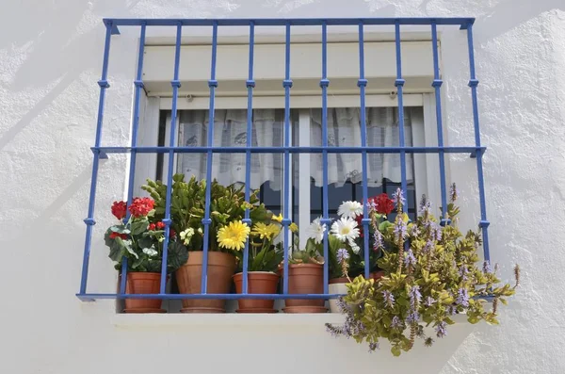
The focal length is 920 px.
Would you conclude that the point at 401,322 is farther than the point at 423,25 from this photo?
No

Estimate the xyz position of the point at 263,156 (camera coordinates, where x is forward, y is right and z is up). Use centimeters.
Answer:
(527, -11, 17)

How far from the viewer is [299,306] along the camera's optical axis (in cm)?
448

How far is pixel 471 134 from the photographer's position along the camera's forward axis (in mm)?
4828

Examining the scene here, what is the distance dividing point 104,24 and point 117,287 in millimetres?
1449

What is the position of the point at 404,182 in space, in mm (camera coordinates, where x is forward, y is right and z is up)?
(4590, 606, 23)

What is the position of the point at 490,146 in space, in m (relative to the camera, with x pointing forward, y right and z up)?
(4.78, 1.07, 0.21)

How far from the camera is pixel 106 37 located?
498cm

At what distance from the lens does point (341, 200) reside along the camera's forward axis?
5203mm

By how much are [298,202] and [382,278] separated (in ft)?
3.59

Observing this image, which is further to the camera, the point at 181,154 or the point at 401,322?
the point at 181,154

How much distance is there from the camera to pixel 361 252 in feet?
14.9

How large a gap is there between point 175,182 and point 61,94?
823 millimetres

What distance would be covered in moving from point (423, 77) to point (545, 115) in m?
0.72

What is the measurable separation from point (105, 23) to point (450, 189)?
2037mm

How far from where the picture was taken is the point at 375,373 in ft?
14.2

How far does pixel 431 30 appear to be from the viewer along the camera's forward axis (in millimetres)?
5035

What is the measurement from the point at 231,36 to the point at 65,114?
3.29 ft

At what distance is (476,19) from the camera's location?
5.05 metres

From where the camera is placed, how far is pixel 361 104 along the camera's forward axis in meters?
4.82

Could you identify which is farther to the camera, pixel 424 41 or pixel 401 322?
pixel 424 41
